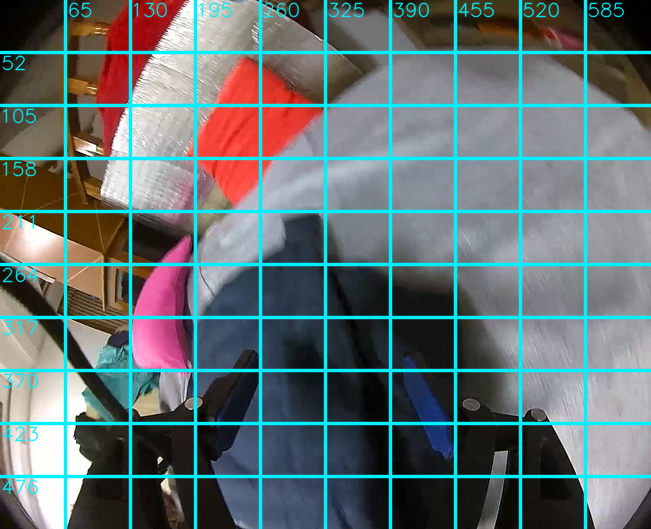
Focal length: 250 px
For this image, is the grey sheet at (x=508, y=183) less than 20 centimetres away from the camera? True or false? True
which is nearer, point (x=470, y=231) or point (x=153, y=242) point (x=470, y=231)
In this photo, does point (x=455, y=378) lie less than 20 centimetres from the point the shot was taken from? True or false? True
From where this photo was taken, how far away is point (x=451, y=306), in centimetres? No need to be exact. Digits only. 14
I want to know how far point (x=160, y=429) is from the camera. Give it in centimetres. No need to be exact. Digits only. 6
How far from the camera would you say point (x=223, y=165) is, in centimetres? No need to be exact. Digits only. 63
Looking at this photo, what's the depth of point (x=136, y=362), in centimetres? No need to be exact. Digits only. 62
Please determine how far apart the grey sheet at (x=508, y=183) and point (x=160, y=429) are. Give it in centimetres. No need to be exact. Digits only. 23
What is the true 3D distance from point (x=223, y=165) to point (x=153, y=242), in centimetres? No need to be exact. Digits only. 51
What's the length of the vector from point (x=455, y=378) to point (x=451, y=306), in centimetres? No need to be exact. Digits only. 4
